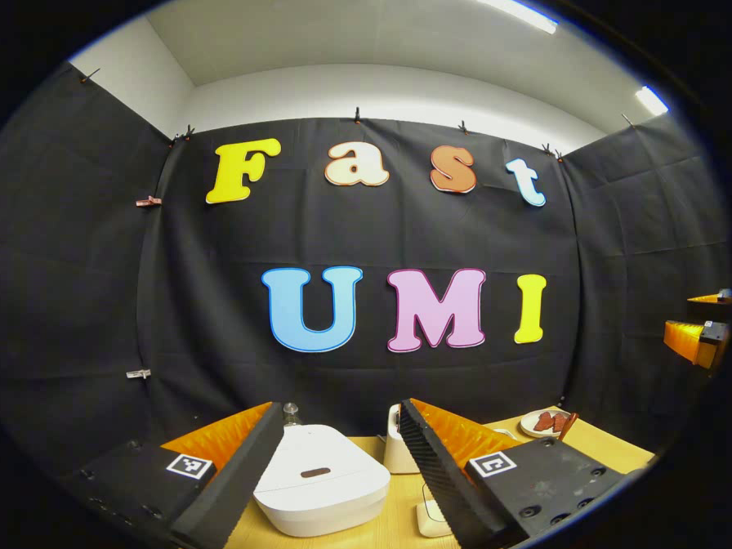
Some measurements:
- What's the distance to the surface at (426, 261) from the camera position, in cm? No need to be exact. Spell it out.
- eighty-six centimetres
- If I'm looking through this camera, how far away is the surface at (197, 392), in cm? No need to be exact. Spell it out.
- seventy-one centimetres
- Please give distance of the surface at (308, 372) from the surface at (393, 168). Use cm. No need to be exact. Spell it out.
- eighty-five centimetres
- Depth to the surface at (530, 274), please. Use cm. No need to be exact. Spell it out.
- eighty-five centimetres
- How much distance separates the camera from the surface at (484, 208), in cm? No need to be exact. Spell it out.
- eighty-nine centimetres
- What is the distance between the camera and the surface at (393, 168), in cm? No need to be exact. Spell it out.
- eighty-eight centimetres
